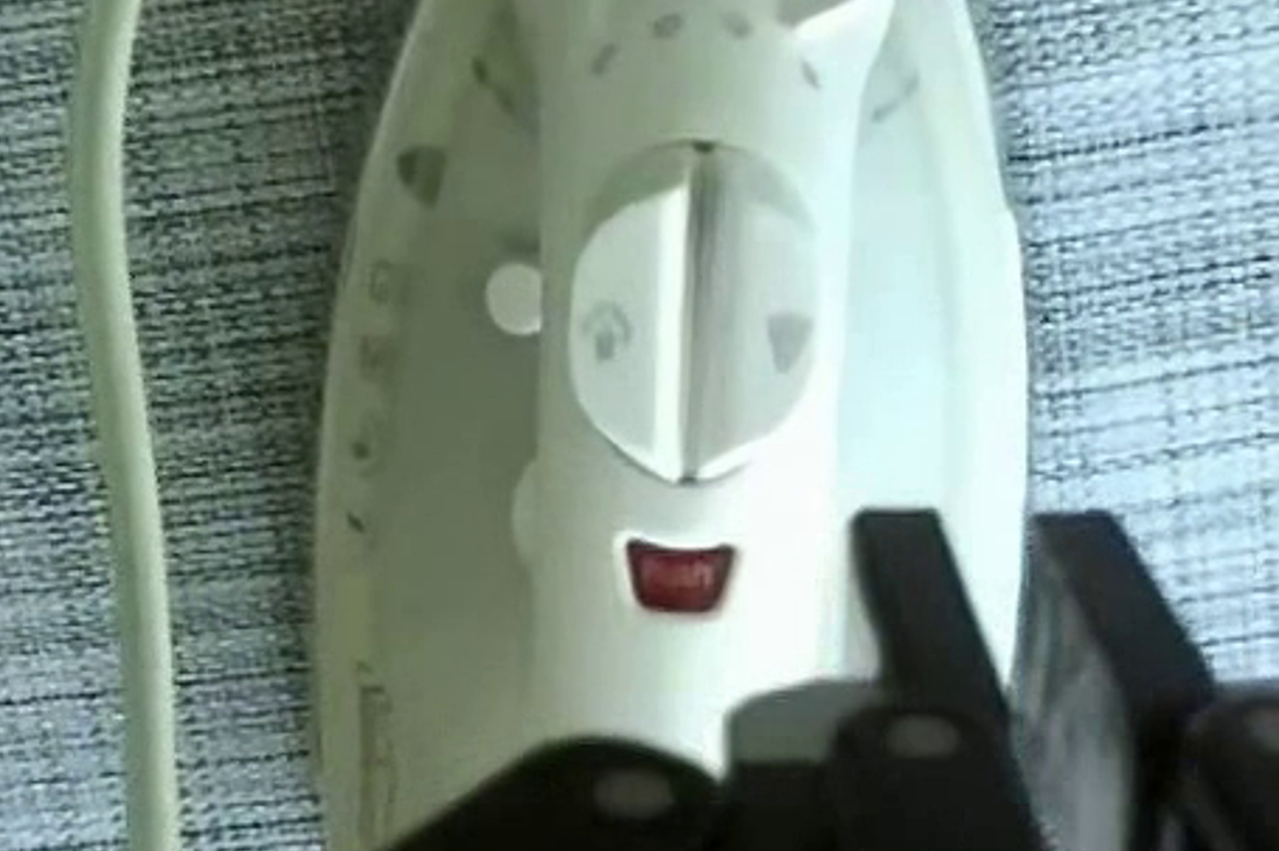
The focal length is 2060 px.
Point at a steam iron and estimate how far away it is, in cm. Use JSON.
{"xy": [681, 282], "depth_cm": 21.1}
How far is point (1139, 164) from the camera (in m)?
0.34
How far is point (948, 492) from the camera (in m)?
0.30
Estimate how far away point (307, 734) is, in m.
0.37
